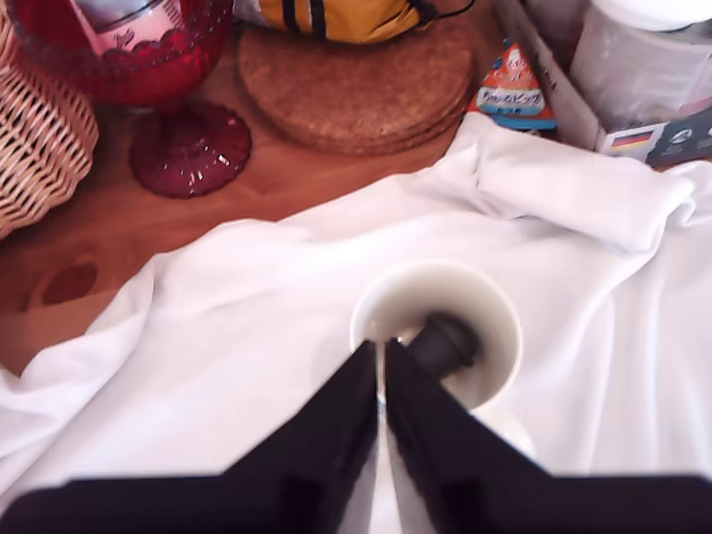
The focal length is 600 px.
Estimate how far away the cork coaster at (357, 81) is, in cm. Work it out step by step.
True span ≈ 16.8 cm
Edges: (247, 93), (467, 86)
Span in the image = sqrt((467 - 247)^2 + (93 - 86)^2) = 220 px
Depth = focal length * true span / span in the image = 600 * 16.8 / 220 = 45.8 cm
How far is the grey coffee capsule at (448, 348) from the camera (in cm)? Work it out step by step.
True span ≈ 3.2 cm
Edges: (423, 329), (470, 365)
Span in the image = sqrt((470 - 423)^2 + (365 - 329)^2) = 59 px
Depth = focal length * true span / span in the image = 600 * 3.2 / 59 = 32.5 cm
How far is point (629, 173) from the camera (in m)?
0.383
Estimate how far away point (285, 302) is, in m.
0.379
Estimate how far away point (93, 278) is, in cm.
40.7
